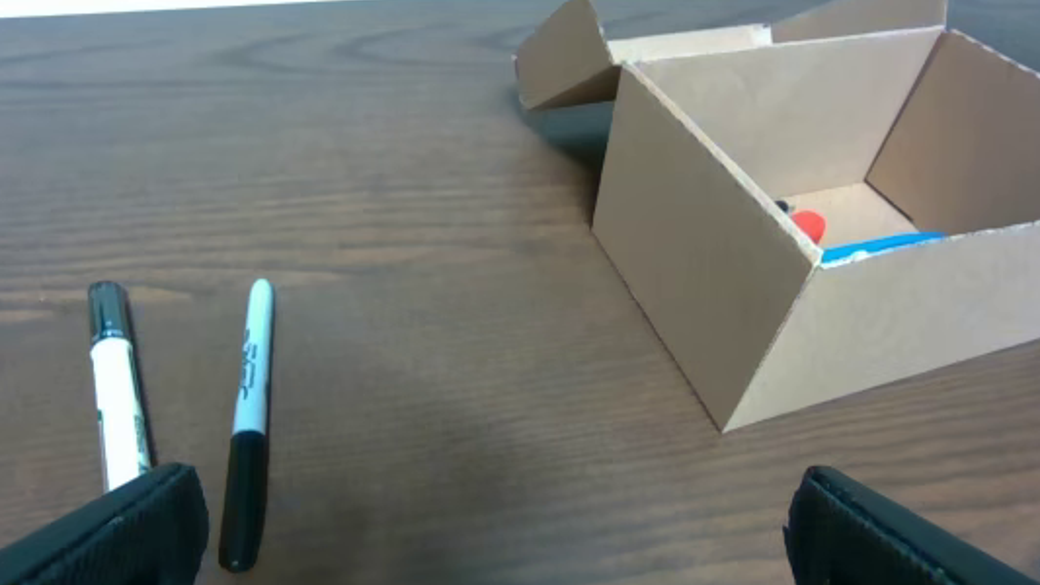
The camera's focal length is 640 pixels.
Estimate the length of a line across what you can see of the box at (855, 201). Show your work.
True span: about 17.1 cm
Opposite edges: (834, 37), (880, 383)
Span in the image = sqrt((880 - 834)^2 + (383 - 37)^2) = 349 px
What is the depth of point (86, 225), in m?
0.337
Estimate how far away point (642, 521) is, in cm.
23.5
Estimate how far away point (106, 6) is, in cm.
52.9
